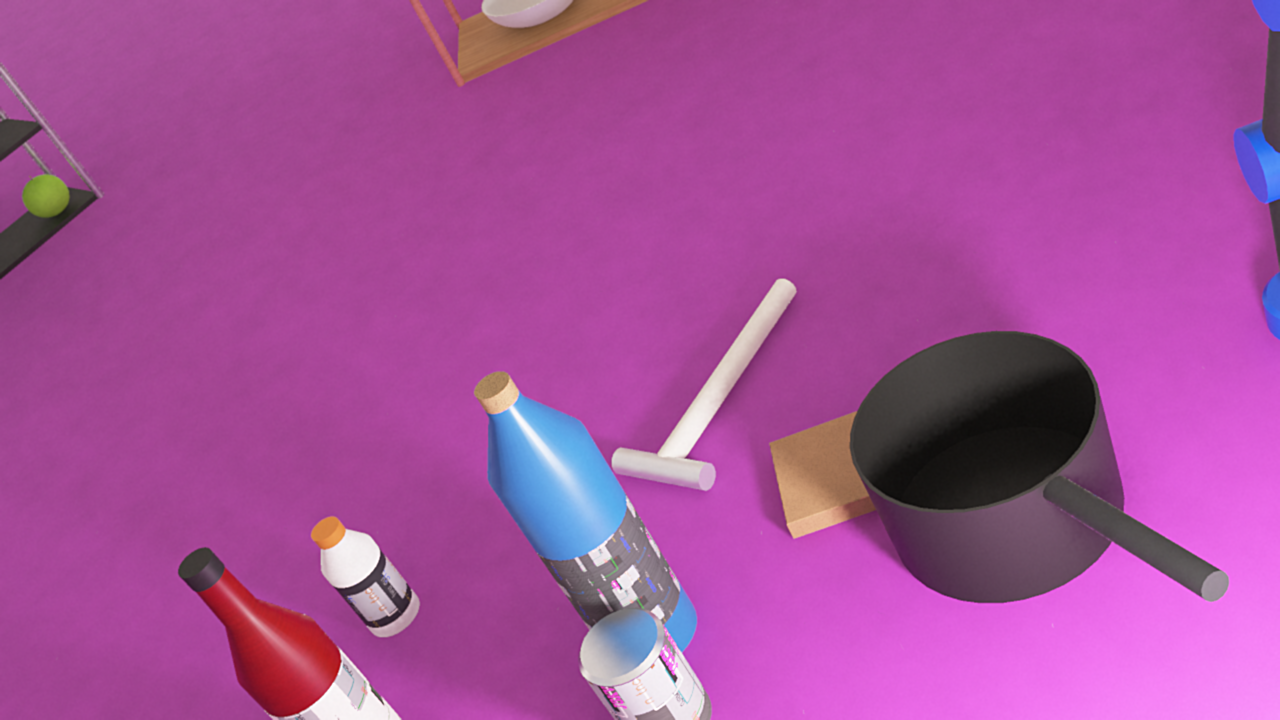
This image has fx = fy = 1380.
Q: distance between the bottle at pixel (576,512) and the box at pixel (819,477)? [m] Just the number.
0.28
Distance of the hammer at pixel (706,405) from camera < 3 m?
Yes
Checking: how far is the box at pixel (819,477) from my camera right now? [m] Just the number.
1.26
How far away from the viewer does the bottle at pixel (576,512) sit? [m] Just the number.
1.08
